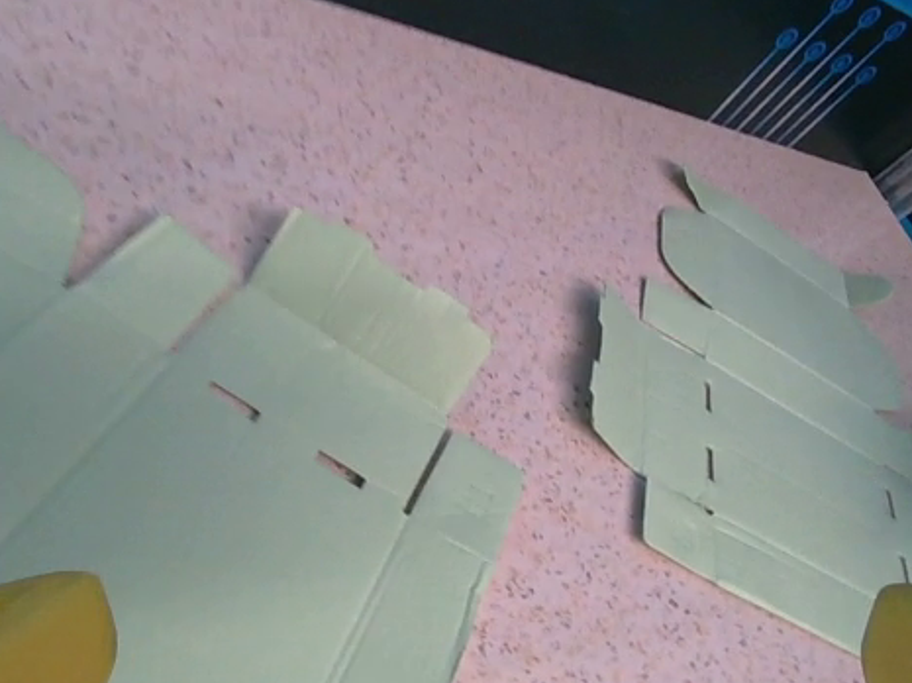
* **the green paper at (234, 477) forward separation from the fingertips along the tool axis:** 14 cm
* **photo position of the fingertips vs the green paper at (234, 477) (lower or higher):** Lower
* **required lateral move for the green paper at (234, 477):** Left
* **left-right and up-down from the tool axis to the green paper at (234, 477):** Left: 9 cm; down: 9 cm
